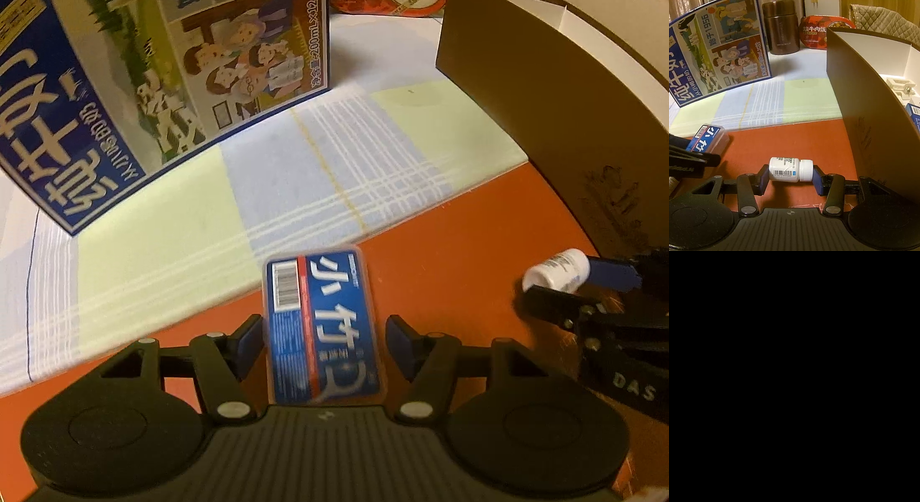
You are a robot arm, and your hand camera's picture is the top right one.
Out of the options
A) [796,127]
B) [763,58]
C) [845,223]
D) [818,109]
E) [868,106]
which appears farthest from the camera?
[763,58]

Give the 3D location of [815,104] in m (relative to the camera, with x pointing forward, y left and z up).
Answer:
(0.260, -0.038, 0.038)

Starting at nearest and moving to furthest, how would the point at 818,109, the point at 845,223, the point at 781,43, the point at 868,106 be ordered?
1. the point at 845,223
2. the point at 868,106
3. the point at 818,109
4. the point at 781,43

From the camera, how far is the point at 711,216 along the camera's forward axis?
0.045 metres

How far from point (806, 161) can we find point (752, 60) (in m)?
0.260

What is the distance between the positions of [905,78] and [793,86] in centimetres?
32.5

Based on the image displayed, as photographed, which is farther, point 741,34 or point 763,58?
point 763,58

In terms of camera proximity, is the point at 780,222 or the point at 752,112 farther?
the point at 752,112

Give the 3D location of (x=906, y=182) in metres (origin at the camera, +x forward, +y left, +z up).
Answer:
(0.064, -0.070, -0.033)

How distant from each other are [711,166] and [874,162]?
18.7cm

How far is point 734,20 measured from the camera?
211mm

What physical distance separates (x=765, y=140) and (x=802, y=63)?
0.268 metres

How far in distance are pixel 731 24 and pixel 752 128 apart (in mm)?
216

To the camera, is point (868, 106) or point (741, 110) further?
point (741, 110)

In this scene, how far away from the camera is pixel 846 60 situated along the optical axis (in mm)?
174

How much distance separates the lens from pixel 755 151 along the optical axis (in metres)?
0.204

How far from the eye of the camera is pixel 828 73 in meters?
0.312

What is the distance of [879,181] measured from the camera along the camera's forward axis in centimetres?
10.2

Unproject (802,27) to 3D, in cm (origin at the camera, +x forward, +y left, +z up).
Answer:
(42.6, -3.2, 34.5)

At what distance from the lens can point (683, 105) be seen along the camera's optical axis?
1.014 ft

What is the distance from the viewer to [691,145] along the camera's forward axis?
6.94 inches

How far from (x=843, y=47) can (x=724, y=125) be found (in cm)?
23.4

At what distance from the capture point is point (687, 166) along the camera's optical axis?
103mm
